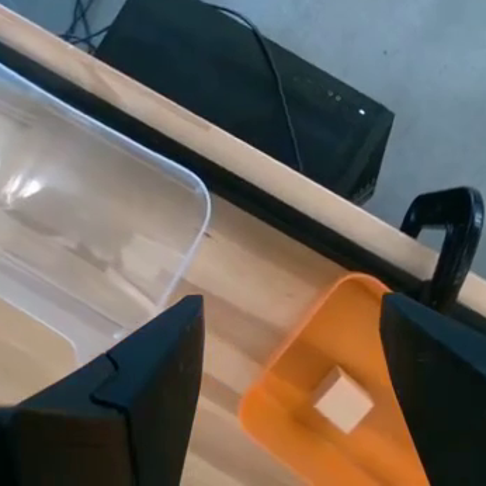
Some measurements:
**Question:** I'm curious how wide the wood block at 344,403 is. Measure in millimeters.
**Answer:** 38 millimeters wide.

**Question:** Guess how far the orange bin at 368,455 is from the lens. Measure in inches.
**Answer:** Roughly 13.7 inches from the viewpoint.

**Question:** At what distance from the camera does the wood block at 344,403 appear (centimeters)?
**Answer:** Its depth is about 33.4 centimeters.

